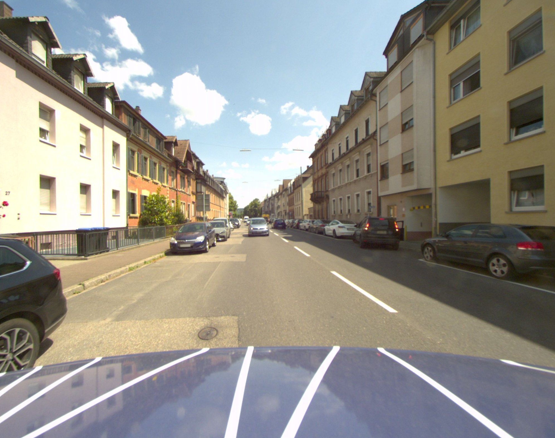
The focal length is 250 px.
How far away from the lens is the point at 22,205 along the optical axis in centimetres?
892

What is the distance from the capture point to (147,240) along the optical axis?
1374 centimetres

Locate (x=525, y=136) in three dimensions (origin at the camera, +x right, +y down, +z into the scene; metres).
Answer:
(9.18, -3.08, 10.61)

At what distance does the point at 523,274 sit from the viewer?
642 cm

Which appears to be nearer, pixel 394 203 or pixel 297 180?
pixel 394 203

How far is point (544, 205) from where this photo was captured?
32.3 ft

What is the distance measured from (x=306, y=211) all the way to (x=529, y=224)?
43598 mm

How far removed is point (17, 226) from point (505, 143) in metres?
19.4

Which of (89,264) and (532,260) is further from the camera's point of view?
(89,264)

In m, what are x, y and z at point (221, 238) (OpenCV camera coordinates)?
(-3.90, 1.31, 16.99)

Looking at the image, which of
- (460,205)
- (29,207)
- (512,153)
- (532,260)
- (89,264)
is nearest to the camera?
(532,260)

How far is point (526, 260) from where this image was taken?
6.38 meters

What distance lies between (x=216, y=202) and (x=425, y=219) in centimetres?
4632

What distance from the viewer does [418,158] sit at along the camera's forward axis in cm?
1566

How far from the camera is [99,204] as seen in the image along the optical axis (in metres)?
13.8

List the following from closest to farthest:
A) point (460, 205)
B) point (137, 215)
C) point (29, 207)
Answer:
point (29, 207)
point (460, 205)
point (137, 215)

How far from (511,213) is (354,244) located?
7.46m

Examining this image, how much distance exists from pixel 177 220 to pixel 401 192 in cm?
1761

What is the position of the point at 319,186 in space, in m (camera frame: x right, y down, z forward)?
(6.21, -5.10, 40.39)

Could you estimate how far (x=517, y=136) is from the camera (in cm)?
1108

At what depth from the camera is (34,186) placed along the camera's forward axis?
945 centimetres

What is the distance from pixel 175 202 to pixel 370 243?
870 inches
